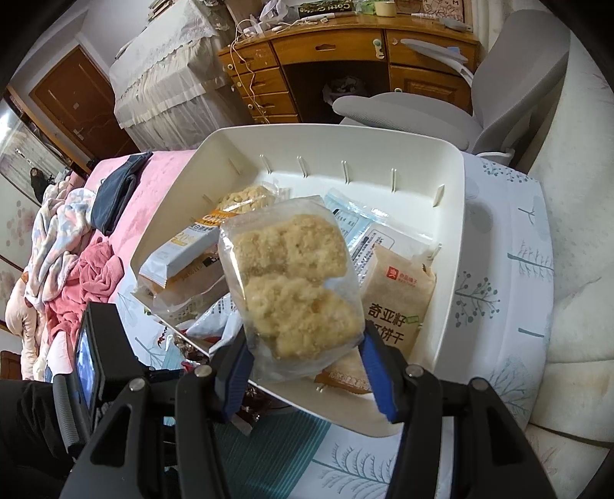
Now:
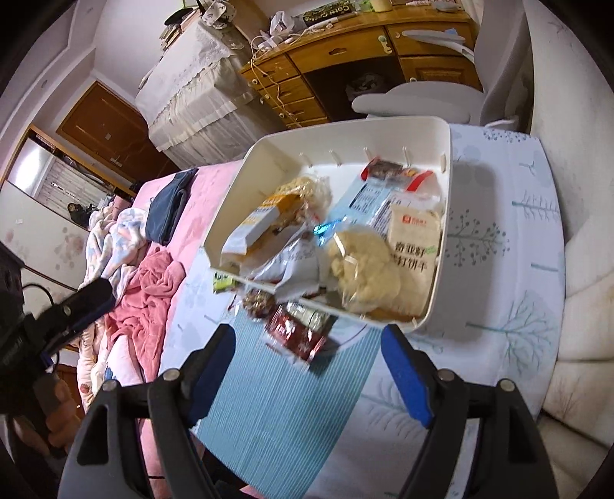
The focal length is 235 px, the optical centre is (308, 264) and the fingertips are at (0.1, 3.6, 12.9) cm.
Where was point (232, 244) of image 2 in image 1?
[152, 269]
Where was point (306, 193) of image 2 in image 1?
[259, 209]
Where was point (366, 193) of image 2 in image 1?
[337, 222]
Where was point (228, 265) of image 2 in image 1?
[144, 292]
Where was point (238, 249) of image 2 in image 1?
[156, 278]
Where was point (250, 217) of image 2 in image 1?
[182, 234]
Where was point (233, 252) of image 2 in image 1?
[151, 279]
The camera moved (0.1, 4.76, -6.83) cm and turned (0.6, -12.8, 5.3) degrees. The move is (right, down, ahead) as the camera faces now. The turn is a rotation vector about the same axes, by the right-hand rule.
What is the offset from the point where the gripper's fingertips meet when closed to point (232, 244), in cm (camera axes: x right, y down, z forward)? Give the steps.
In image 1: (152, 269)
Lens distortion: too large to triangulate
Depth by eye ≈ 28.9 cm
Right of the camera ≈ -9.7 cm
Down from the camera ≈ -2.6 cm
From the fingertips = (right, down, depth) − fingertips = (-9.7, -2.6, 28.9) − (0.1, 3.6, 12.9) = (-9.8, -6.2, 16.0) cm
Would closing now pinch that exact spot? no
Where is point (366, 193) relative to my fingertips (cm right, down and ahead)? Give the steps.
In image 1: (337, 222)
Lens distortion: too large to triangulate
Depth by eye ≈ 29.1 cm
Right of the camera ≈ 7.6 cm
Down from the camera ≈ -9.3 cm
From the fingertips = (right, down, depth) − fingertips = (7.6, -9.3, 29.1) − (0.1, 3.6, 12.9) = (7.5, -12.9, 16.2) cm
Would closing now pinch that exact spot? no
